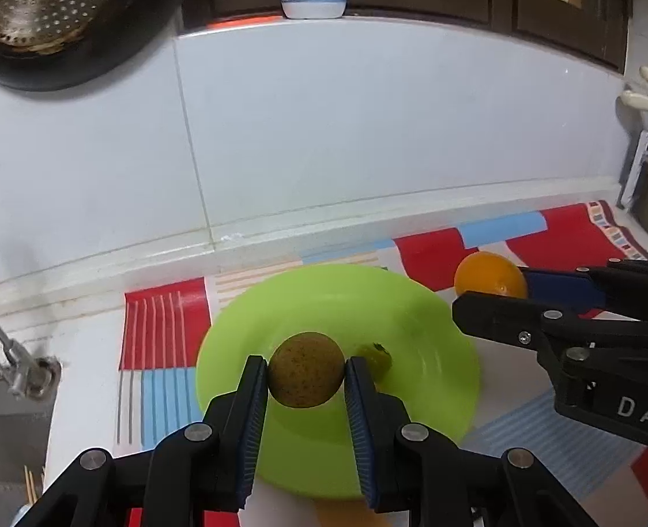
Query: What's the z-distance of the surface at (x=546, y=71) from the camera? Round it.
Result: 0.32 m.
Query: How far from the camera would you say the surface at (x=130, y=180) is? Round it.
Result: 0.28 m.
Query: Is the surface at (x=159, y=53) further back in the scene than the surface at (x=170, y=248)?
Result: No.
Query: How far from the camera would you say the surface at (x=41, y=366) is? Round it.
Result: 0.26 m.
Query: What's the range from the camera to the surface at (x=466, y=369)? Round it.
Result: 0.24 m.
Query: Checking: how far is the surface at (x=470, y=283) from my camera right now? Round it.
Result: 0.14 m.
